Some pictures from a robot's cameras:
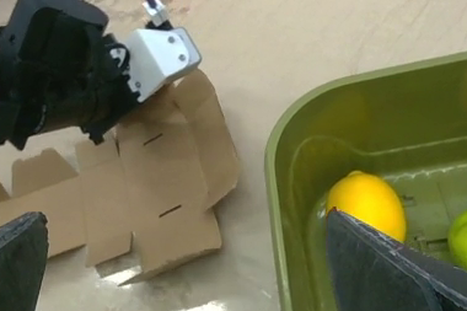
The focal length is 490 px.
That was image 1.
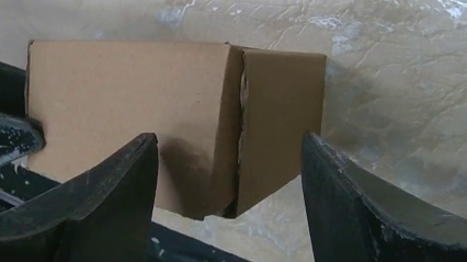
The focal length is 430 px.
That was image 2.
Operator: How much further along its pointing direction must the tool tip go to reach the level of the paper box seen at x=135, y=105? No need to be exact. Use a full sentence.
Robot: Looking down the gripper's axis, the fingertips are behind the paper box seen at x=135, y=105 by 2 cm.
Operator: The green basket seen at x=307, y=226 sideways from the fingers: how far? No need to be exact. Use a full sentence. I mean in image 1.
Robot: Seen from the wrist camera, the green basket seen at x=307, y=226 is offset from the fingertips by 11 cm to the right.
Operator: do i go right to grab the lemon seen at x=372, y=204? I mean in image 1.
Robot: yes
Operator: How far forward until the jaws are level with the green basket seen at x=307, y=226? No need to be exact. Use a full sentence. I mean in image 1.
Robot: Only counting the approach direction, the green basket seen at x=307, y=226 is forward of the fingertip plane by 16 cm.
